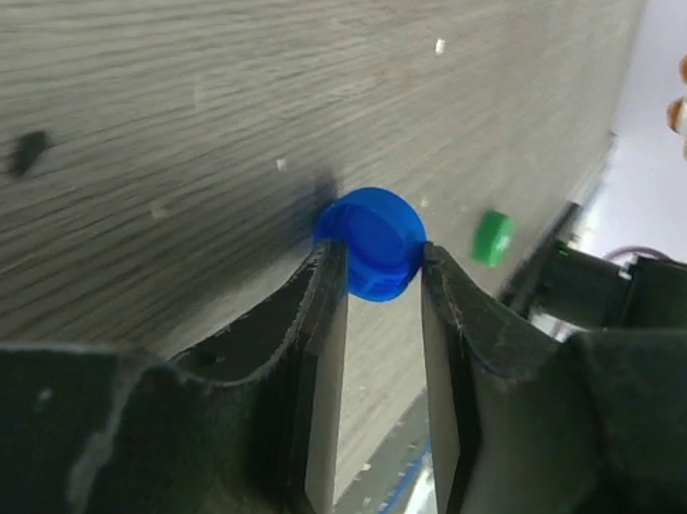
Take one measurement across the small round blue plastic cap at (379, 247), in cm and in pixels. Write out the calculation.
Actual size ~ 2.8 cm
Endpoints: (345, 196), (405, 285)
Apparent size = sqrt((405 - 345)**2 + (285 - 196)**2) = 107 px
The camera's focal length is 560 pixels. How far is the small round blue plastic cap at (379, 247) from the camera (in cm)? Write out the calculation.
Depth = focal length * actual size / apparent size = 560 * 2.8 / 107 = 14.7 cm
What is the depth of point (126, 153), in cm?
9.3
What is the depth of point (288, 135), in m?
0.130
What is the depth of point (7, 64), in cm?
7.3
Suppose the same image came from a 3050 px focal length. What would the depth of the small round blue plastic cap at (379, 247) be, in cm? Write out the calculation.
Depth = focal length * actual size / apparent size = 3050 * 2.8 / 107 = 79.8 cm
